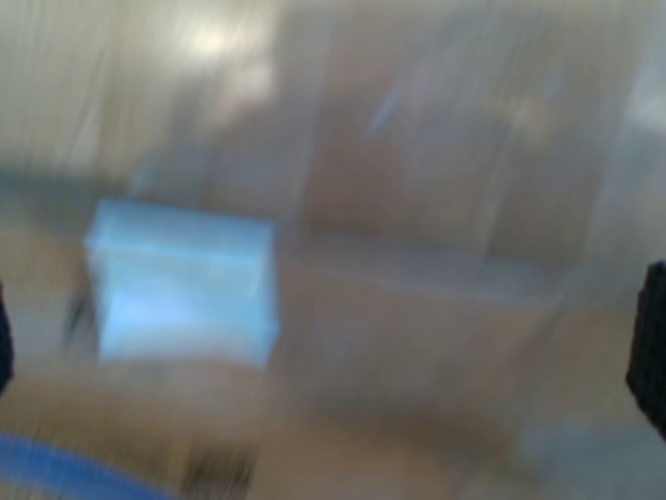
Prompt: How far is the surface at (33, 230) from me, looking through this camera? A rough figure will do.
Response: 0.27 meters

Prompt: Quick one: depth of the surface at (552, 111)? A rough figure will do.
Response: 0.27 meters

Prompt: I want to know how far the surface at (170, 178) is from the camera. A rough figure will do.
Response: 0.27 meters

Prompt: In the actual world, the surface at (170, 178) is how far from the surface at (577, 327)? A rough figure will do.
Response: 0.20 meters

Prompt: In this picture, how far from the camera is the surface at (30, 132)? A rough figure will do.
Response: 0.26 meters

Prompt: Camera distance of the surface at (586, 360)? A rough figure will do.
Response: 0.30 meters

